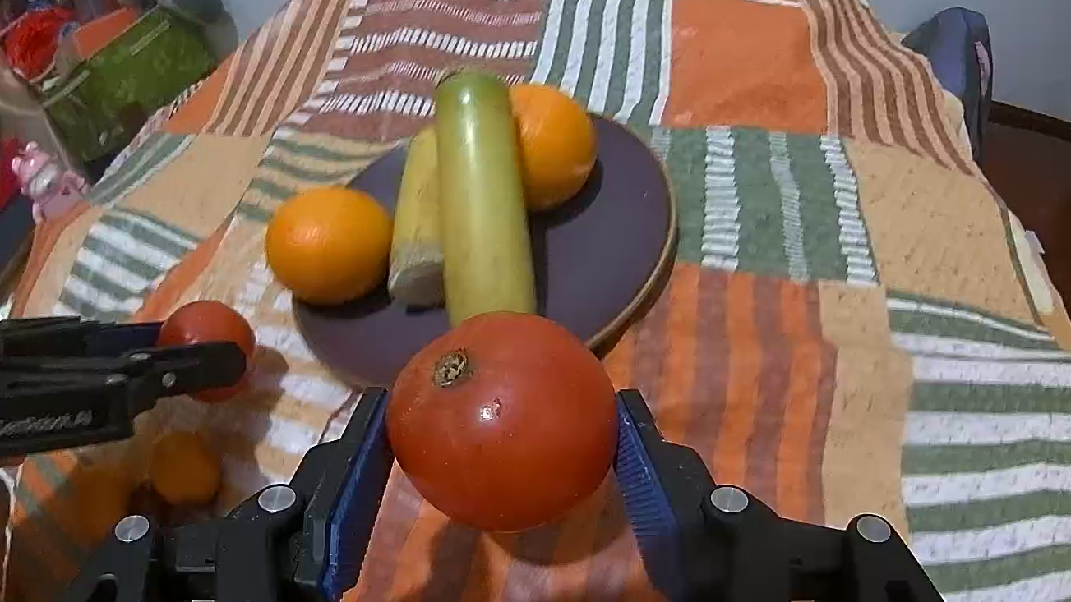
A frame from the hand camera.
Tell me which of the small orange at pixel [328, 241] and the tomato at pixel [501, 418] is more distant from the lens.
The small orange.
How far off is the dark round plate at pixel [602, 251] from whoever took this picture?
22.0 centimeters.
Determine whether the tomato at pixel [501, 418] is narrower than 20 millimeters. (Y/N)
N.
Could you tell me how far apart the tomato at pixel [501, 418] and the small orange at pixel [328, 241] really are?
15.2 centimeters.
